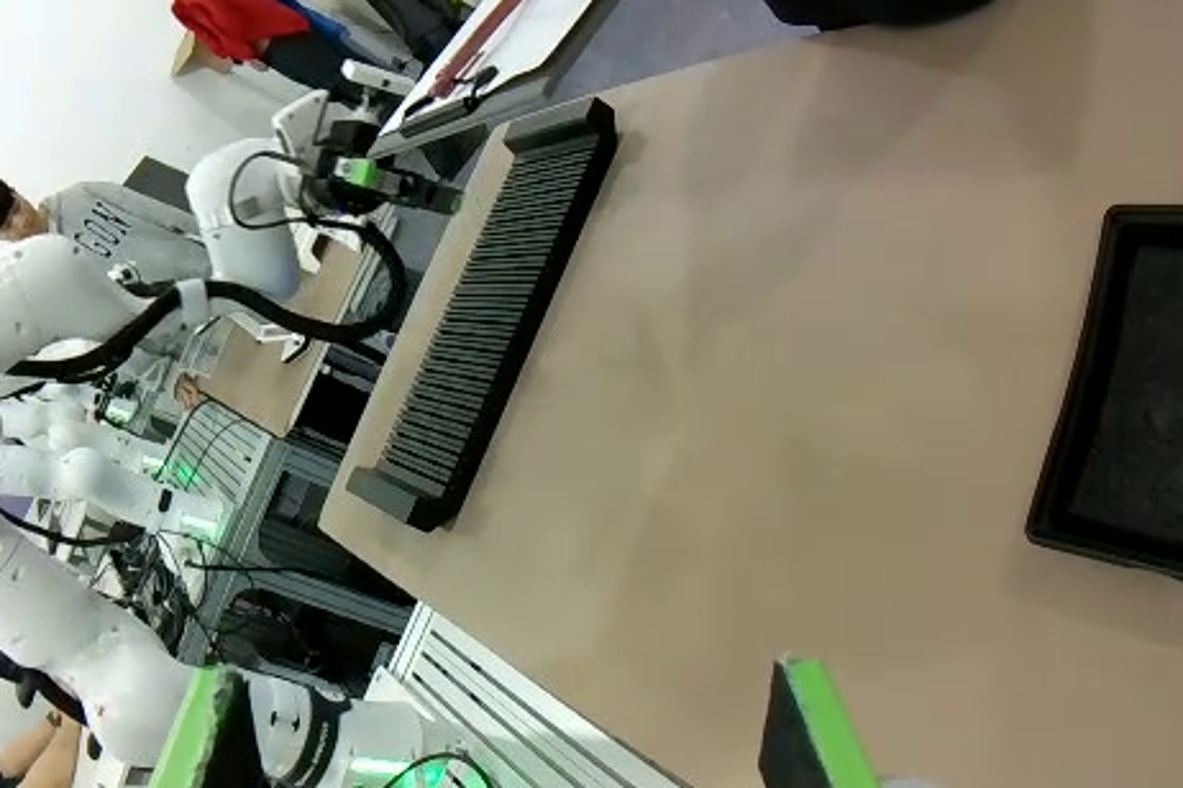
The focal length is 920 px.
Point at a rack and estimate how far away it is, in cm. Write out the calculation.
Pixel: (490, 303)
Edge pixels: (394, 518), (586, 100)
Apparent size = sqrt((586 - 394)**2 + (518 - 100)**2) = 460 px
Real size ~ 48.0 cm
Distance from the camera = focal length * real size / apparent size = 920 * 48.0 / 460 = 96.0 cm
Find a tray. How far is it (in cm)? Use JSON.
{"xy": [1181, 402], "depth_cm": 35.5}
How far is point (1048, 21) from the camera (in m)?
0.506
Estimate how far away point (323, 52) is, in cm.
351.5
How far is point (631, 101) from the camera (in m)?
0.944
